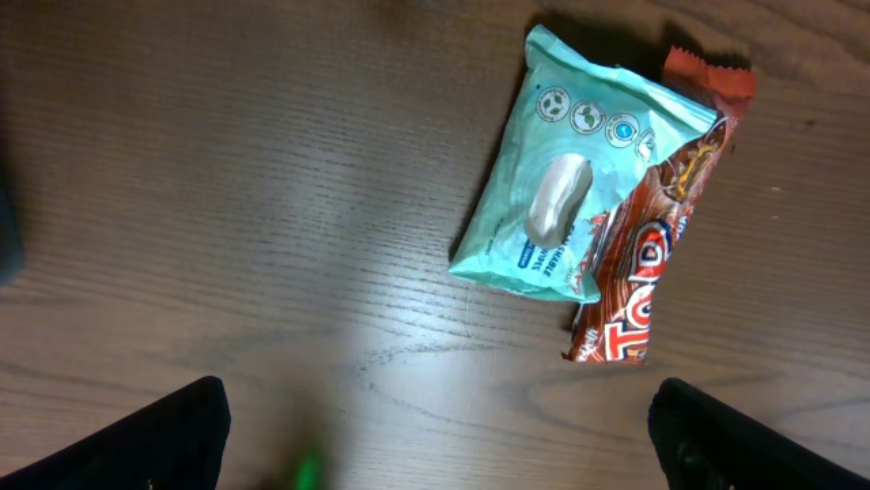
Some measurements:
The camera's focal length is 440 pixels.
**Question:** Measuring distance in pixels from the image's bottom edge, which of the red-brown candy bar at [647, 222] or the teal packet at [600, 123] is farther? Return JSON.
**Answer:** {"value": "the teal packet"}

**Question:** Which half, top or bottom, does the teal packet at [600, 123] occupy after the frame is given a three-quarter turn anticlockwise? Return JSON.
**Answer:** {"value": "bottom"}

